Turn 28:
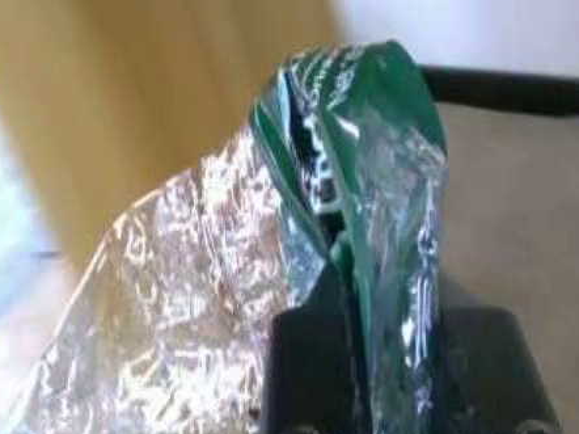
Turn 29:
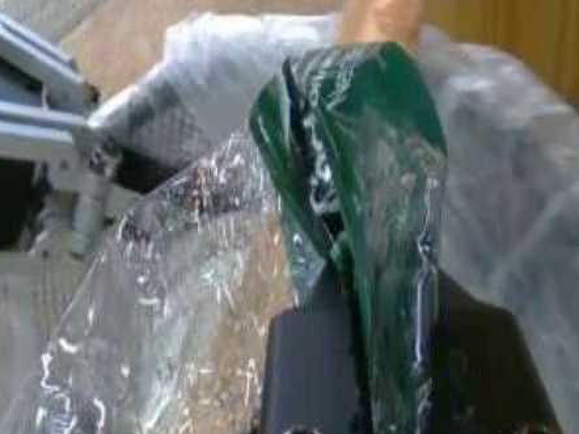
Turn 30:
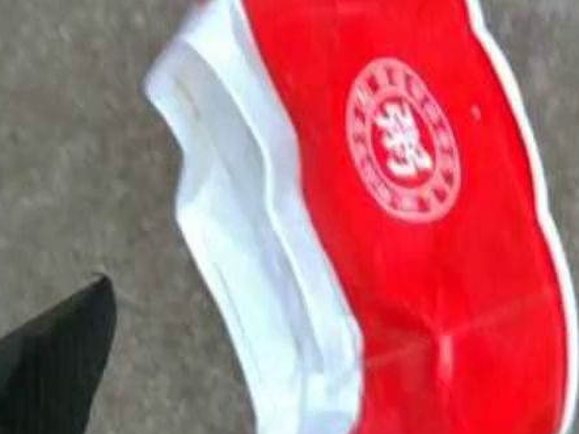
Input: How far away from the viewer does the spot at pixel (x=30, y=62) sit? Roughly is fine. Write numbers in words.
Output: Twenty-nine centimetres.
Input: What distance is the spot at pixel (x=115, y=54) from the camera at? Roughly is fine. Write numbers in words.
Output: Thirty centimetres.
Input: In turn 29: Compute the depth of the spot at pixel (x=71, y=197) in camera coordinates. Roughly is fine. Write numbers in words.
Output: Twenty centimetres.
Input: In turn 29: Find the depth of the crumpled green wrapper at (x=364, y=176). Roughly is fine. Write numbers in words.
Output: Eleven centimetres.
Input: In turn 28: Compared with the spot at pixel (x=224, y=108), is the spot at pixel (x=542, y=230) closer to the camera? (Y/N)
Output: N.
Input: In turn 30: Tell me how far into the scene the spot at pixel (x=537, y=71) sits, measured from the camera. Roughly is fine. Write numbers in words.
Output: Thirty-three centimetres.
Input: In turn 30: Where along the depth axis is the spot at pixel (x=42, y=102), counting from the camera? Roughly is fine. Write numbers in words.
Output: Twenty-nine centimetres.
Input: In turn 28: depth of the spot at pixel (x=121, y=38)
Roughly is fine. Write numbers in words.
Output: Fifty-six centimetres.
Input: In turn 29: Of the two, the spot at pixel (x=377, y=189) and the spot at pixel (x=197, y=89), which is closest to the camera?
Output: The spot at pixel (x=377, y=189).
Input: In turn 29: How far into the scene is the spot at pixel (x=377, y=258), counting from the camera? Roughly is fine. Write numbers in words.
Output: Eleven centimetres.
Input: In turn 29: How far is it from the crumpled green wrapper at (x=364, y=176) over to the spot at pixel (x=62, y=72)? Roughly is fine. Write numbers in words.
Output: Sixteen centimetres.
